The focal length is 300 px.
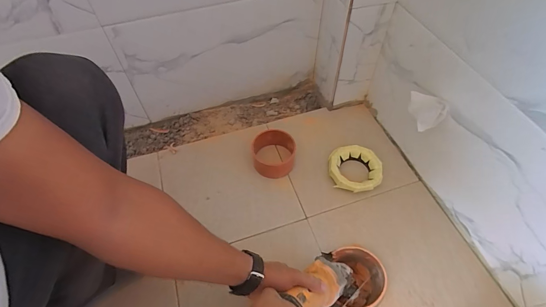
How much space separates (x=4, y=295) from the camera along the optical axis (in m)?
0.269

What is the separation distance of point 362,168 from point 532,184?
329 mm

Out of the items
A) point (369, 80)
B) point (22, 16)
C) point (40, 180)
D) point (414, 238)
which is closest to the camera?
point (40, 180)

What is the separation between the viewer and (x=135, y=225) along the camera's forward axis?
0.338 meters

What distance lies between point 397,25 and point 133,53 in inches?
22.91

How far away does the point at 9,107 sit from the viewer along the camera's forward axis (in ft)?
0.802

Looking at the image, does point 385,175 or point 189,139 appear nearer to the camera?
point 385,175

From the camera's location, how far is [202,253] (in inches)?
15.84

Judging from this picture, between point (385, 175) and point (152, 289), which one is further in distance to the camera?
point (385, 175)

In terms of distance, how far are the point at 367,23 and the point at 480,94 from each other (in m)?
0.277

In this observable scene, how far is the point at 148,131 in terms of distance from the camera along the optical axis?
0.836 m

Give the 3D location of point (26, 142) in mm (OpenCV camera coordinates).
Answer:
(-212, -10, 257)

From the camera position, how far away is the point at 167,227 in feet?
1.196

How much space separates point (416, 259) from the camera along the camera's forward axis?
2.021 ft

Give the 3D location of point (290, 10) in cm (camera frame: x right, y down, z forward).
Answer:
(4.1, -33.2, 69.1)

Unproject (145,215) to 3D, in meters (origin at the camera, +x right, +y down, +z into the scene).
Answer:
(-0.148, 0.073, 0.346)

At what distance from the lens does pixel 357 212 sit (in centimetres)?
67.6

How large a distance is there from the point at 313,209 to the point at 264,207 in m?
0.112

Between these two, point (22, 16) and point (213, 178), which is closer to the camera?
point (22, 16)

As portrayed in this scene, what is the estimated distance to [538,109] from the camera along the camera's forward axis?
42.0cm

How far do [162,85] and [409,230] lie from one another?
672 millimetres

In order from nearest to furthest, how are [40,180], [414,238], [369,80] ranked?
[40,180]
[414,238]
[369,80]

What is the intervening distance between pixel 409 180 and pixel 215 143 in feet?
1.625
